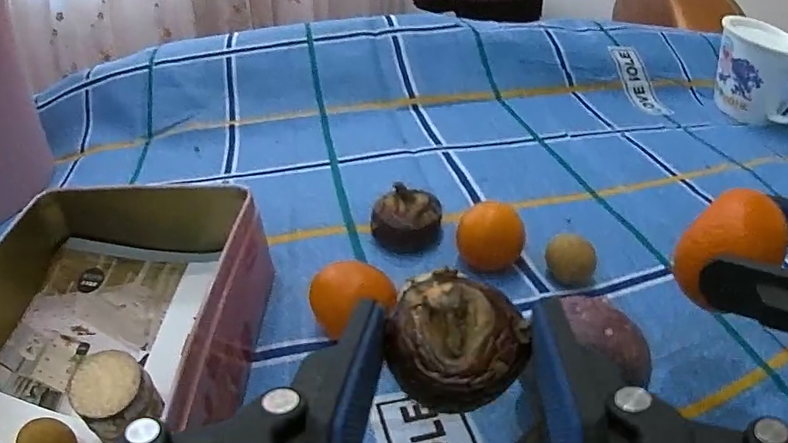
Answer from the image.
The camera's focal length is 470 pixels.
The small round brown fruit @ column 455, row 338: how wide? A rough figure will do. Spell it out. four centimetres
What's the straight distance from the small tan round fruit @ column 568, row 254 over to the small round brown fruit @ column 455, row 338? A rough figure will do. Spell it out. thirteen centimetres
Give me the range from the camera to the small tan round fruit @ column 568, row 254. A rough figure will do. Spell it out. twenty-three centimetres
